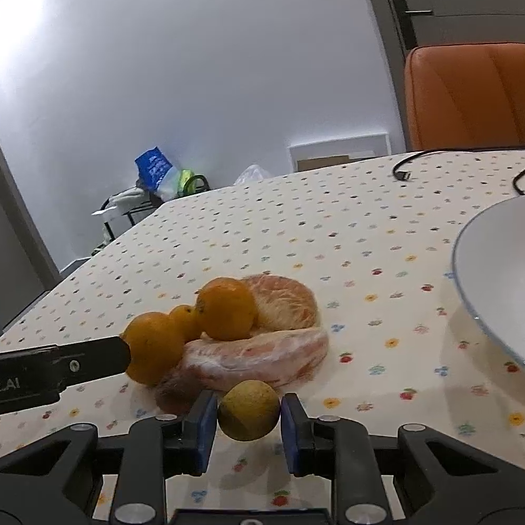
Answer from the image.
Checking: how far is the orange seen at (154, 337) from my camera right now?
22.0 cm
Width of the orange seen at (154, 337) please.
4.0 cm
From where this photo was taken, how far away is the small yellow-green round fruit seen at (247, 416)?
12.9 cm
